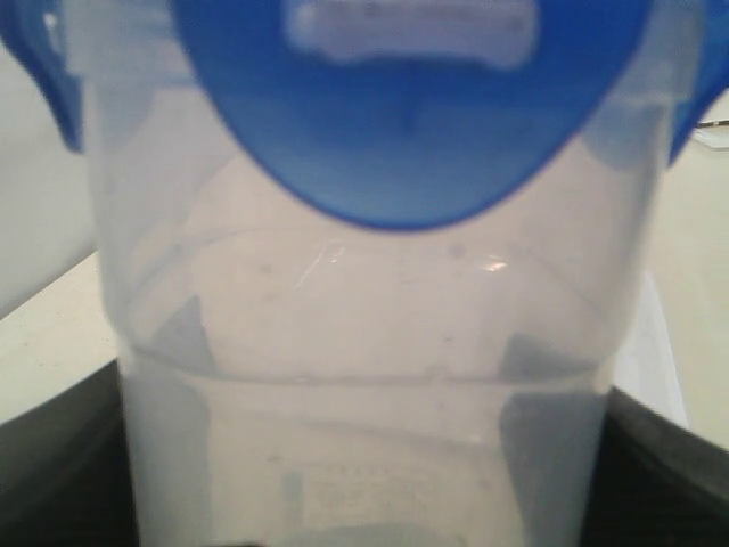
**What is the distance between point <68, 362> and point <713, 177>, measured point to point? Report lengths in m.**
0.577 m.

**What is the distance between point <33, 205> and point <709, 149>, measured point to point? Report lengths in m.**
0.658 m.

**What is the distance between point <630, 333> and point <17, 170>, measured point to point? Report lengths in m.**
0.470 m.

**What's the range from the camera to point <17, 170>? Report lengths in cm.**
45.5 cm.

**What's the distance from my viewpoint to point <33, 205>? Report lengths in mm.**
471 mm.

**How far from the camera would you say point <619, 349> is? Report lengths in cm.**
34.1 cm.

